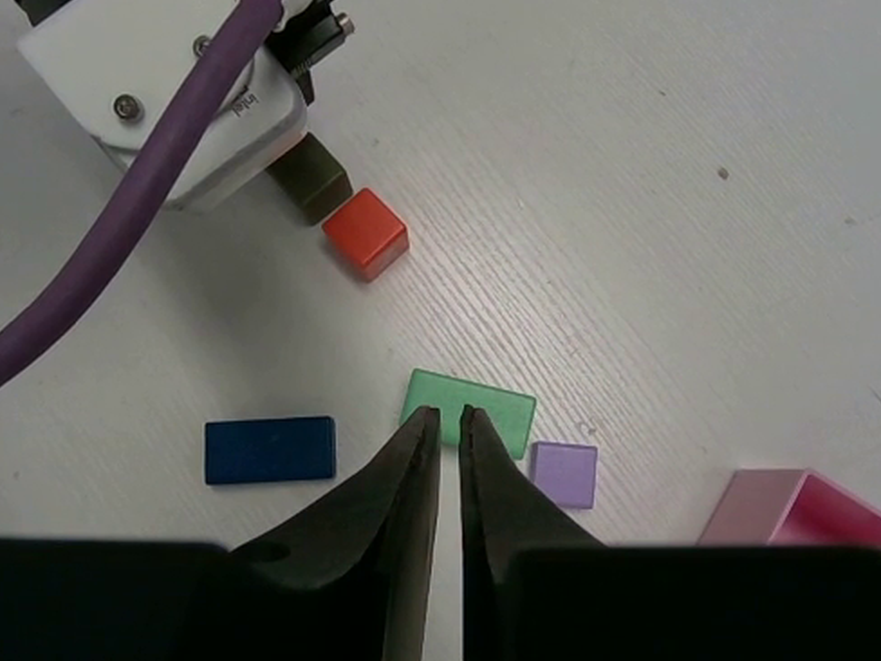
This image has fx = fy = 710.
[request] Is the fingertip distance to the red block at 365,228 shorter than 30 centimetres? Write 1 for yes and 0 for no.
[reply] 1
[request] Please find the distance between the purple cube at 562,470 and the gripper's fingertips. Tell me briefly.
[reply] The purple cube at 562,470 is 20.1 centimetres away.
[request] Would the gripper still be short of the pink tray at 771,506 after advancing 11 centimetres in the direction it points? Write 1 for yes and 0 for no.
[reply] 0
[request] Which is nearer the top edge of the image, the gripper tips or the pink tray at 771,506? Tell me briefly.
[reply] The gripper tips are closer to the top edge than the pink tray at 771,506.
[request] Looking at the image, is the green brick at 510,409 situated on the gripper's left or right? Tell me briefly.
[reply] Right.
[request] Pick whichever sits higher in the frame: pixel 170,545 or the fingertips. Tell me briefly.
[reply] In the frame, the fingertips appear higher than pixel 170,545.
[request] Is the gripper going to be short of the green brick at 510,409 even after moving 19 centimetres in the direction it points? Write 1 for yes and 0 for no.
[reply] 0
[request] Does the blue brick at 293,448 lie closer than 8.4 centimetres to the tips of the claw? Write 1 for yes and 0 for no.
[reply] 0
